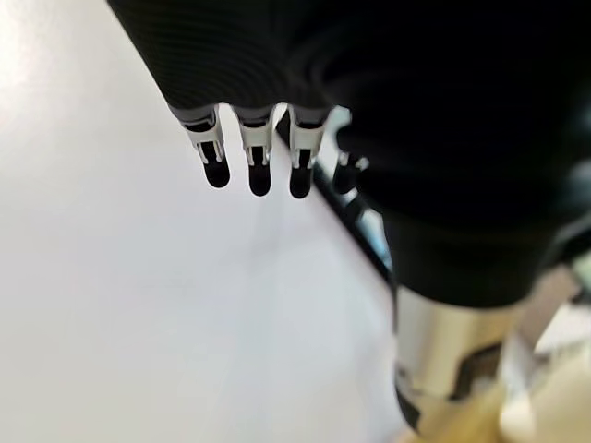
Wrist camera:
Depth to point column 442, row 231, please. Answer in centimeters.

6.1

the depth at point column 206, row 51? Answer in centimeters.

6.6

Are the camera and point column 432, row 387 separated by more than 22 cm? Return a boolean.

False

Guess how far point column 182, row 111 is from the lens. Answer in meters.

0.103

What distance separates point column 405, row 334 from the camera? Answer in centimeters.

9.3

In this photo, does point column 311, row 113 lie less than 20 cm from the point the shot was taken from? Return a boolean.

True

